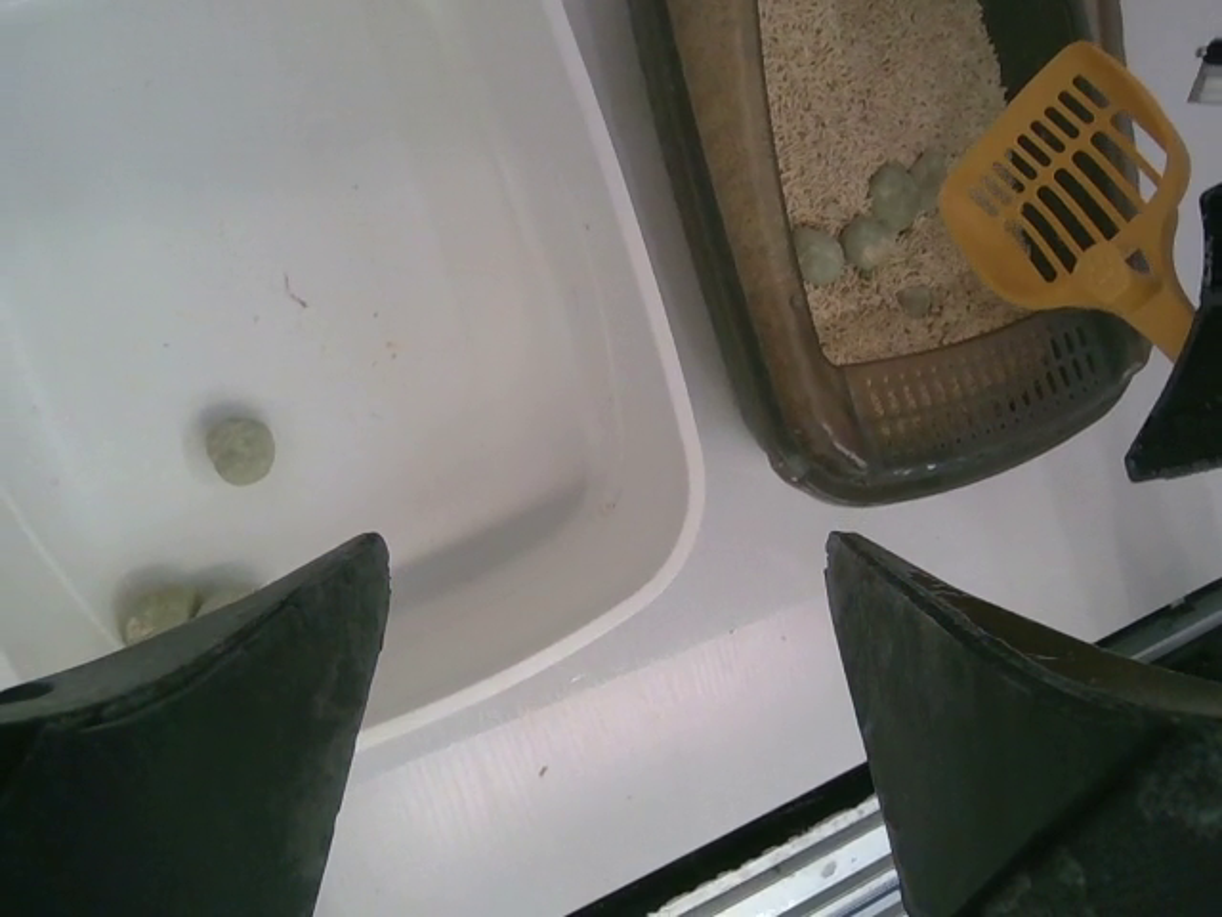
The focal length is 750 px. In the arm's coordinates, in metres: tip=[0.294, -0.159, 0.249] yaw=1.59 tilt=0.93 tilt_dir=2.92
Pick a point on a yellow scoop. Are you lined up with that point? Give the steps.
Yellow scoop: at (1060, 182)
Going straight down, the gripper lands at: (471, 507)
Gap right in the picture ≈ 0.265 m
Gap up in the picture ≈ 0.152 m
Picture right, in the arm's axes = (cos(yaw), sin(yaw)) = (cos(1.59), sin(1.59)) = (-0.019, 1.000)
Picture up, in the arm's axes = (-sin(yaw), cos(yaw)) = (-1.000, -0.019)
Move = gap right × picture right + gap up × picture up = 0.265 × (-0.019, 1.000) + 0.152 × (-1.000, -0.019) = (-0.157, 0.262) m
Target = tip + move = (0.294, -0.159) + (-0.157, 0.262) = (0.137, 0.103) m
Distance to move = √((-0.157)² + 0.262²) = 0.305 m
Lined up (within 0.02 m)? 0.305 ≥ 0.02, so no
